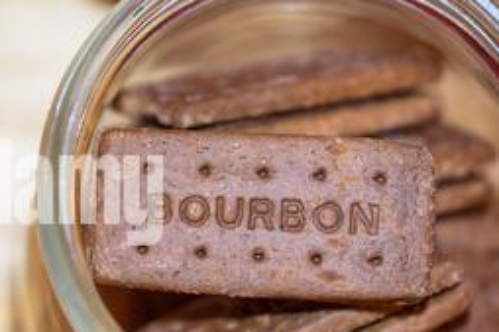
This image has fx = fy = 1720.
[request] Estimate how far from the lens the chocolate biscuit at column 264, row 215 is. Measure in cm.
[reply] 31.3
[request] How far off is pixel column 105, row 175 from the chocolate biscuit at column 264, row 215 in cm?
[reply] 3.0
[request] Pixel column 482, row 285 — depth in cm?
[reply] 35.5
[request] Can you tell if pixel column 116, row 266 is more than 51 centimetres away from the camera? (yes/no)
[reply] No
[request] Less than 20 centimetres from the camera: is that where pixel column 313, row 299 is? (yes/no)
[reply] No
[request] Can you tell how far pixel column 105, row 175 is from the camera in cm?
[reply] 31.5
